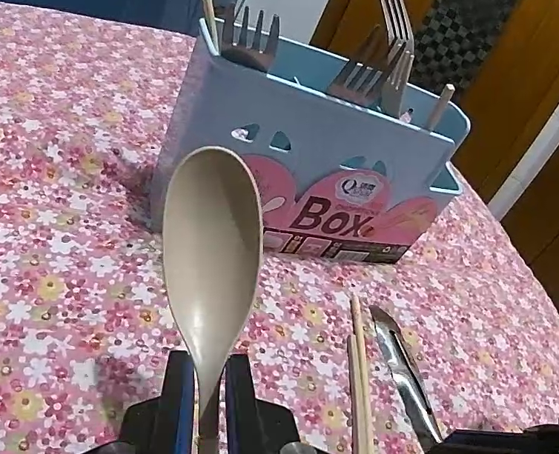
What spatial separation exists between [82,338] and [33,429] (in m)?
0.05

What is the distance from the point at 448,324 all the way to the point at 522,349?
0.258 ft

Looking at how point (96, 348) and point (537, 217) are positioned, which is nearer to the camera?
point (96, 348)

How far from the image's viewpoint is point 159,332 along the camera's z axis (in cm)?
19.9

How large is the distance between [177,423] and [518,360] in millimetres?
300

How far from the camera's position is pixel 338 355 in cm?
23.4

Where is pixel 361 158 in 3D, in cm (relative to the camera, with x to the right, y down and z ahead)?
(4.4, -3.6, 24.0)

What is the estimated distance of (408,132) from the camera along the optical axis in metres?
0.23

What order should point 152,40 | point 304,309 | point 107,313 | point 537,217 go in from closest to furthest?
point 107,313 < point 304,309 < point 152,40 < point 537,217

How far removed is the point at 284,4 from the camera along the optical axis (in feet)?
4.80

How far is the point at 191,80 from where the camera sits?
0.22m

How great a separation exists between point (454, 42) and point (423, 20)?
0.414 feet

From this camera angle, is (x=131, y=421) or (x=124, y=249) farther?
(x=124, y=249)

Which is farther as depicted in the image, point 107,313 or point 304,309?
point 304,309

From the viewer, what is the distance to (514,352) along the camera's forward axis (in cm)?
30.2

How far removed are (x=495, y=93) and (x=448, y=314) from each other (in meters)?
1.39

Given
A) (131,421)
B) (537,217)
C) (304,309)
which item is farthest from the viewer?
(537,217)

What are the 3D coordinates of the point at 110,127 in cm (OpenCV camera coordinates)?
(-11.7, -7.2, 30.0)

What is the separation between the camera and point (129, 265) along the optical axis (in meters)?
0.22

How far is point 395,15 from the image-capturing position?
262 millimetres

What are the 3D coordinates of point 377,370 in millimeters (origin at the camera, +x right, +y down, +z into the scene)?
(55, 77, 237)

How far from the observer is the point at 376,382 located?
23.0 centimetres

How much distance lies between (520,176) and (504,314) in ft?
4.53
